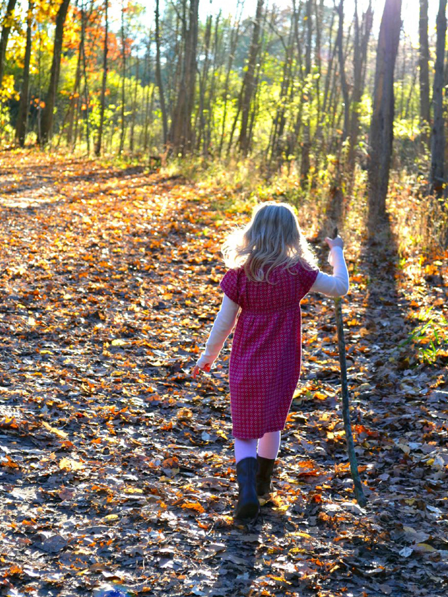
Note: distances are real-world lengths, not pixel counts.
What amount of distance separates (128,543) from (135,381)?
2523 mm

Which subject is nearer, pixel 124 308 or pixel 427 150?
pixel 124 308

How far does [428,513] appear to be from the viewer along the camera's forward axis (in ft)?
11.9

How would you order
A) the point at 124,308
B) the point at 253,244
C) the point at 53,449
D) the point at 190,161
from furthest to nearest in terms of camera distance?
the point at 190,161
the point at 124,308
the point at 53,449
the point at 253,244

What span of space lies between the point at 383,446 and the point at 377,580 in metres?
1.60

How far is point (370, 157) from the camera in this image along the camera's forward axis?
1130cm

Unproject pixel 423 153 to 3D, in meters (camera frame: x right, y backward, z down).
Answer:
(6.17, -20.40, -4.50)

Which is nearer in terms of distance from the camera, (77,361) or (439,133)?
(77,361)

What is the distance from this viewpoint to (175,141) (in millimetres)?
21557

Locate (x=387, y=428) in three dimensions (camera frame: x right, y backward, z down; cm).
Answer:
(121, -487, 96)

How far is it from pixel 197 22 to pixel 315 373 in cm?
1675

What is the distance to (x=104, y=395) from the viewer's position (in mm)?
5319

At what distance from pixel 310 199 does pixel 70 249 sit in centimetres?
539

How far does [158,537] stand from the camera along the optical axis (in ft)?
10.9

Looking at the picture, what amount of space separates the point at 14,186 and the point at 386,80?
27.3ft

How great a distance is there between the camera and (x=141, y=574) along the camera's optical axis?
2.99 metres

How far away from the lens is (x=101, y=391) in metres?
5.37

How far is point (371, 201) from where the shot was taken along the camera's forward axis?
36.5ft

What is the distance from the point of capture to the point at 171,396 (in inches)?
217

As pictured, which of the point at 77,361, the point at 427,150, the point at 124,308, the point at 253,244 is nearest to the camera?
the point at 253,244

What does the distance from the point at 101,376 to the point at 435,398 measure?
2.77 metres

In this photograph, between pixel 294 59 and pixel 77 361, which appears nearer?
pixel 77 361

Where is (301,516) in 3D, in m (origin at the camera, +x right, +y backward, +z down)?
(0.44, -3.72, 1.23)
